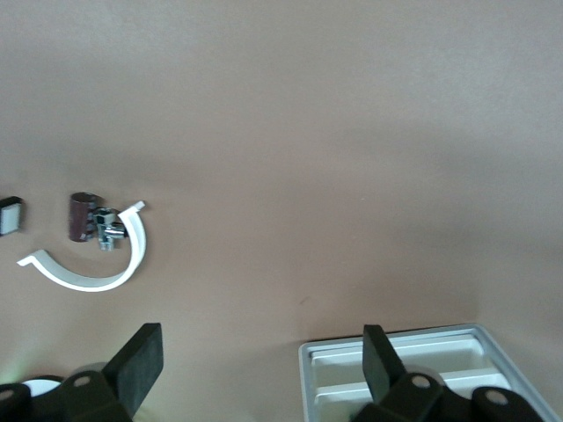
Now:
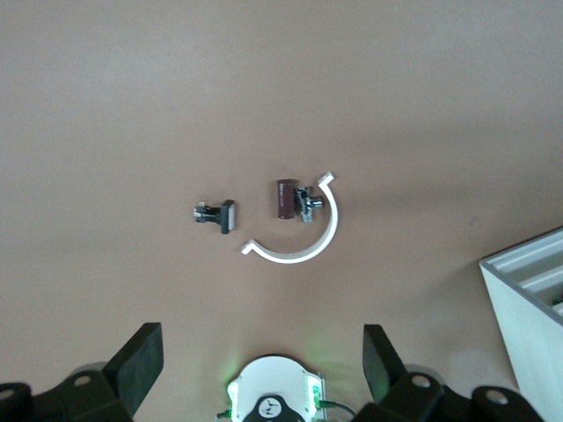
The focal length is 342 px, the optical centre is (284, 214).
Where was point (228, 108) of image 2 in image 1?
[22, 87]
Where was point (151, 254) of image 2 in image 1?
out of view
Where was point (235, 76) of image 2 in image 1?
[35, 49]
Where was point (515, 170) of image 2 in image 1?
[361, 260]
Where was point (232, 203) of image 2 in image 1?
[17, 202]
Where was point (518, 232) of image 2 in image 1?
[353, 325]
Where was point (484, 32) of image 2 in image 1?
[353, 96]
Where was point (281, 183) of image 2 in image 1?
[75, 200]
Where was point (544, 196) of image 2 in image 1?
[387, 296]
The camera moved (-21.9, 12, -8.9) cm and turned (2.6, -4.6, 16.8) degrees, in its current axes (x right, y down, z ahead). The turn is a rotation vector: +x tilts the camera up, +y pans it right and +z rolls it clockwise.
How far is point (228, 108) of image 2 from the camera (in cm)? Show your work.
Same point in image 1: (22, 87)
Lens distortion: small
With the camera's turn undone = (22, 87) rotated by (-2.6, 4.6, -16.8) degrees = (44, 182)
Shift in x = 44 - 228 = -184 px
Pixels from centre = 44 - 284 = -240 px
Depth = (focal length * move right - pixels from centre * move ahead) / shift = (342 * (-21.9) - (-240) * (-8.9)) / (-184) = (-7489.8 - 2136) / (-184) = -9625.8 / (-184) = 52.3 cm
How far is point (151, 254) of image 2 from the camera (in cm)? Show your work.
Same point in image 1: out of view, so can't triangulate
Depth ~ 59.6 cm
